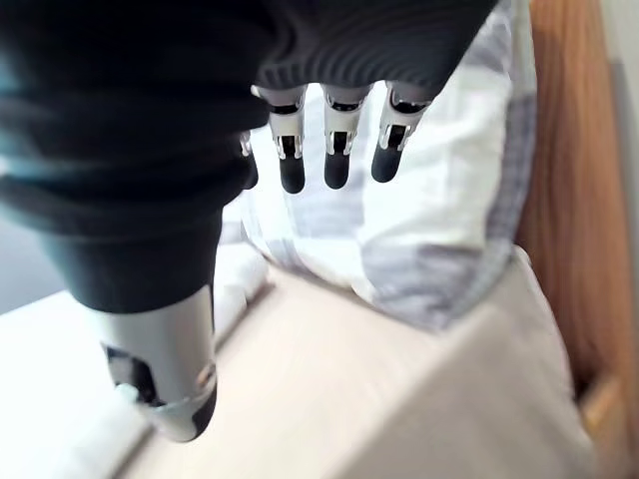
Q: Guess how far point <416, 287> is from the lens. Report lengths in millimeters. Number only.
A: 402
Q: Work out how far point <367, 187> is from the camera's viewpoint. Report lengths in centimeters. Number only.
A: 46.1
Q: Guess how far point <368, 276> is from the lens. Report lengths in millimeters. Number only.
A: 459
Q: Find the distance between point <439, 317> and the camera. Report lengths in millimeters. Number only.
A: 391
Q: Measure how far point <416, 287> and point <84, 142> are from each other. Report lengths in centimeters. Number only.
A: 40.0
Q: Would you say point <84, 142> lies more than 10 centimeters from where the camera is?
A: No
